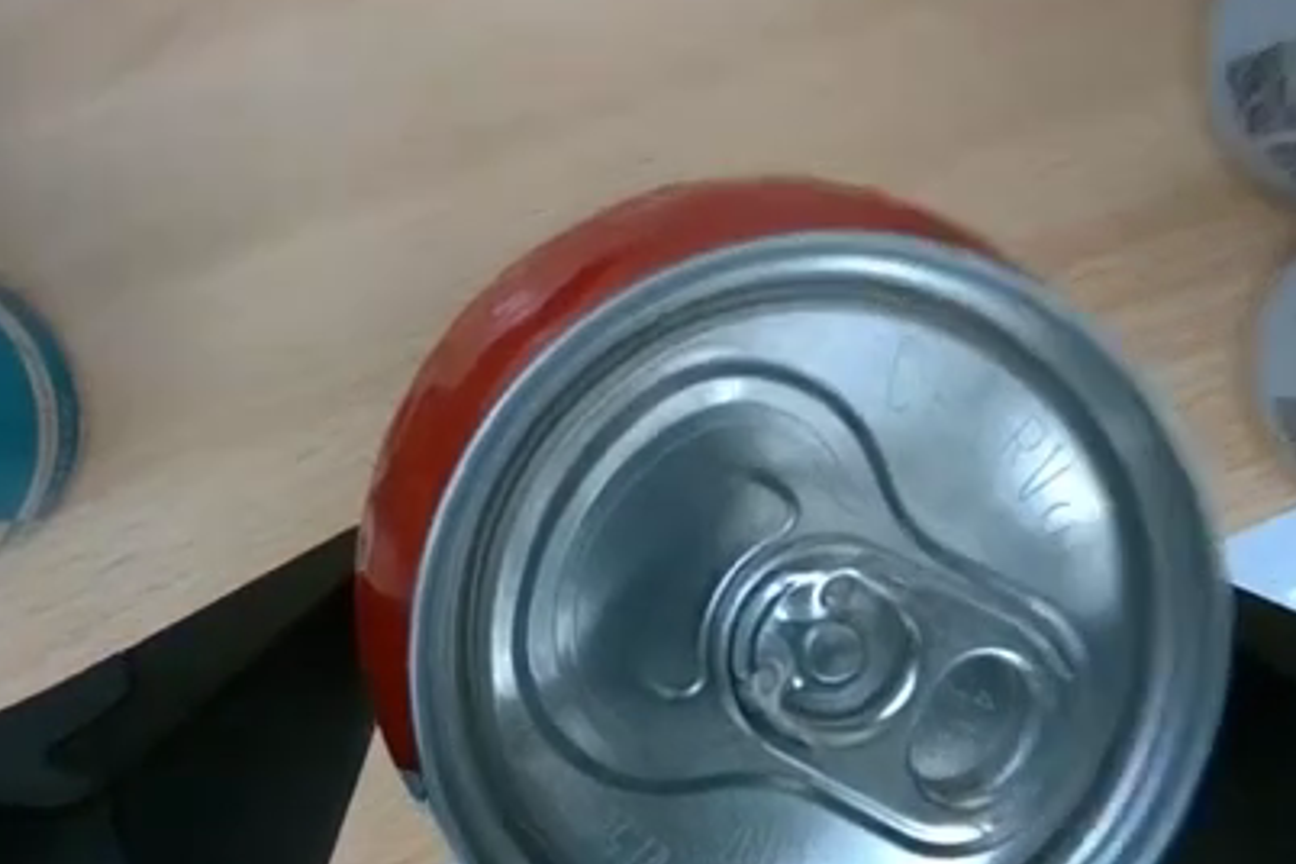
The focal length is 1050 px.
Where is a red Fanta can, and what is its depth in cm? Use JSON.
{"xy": [794, 556], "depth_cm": 7.2}
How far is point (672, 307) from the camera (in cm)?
7.1
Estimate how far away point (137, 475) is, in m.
0.18
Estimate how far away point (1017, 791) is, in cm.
7.2
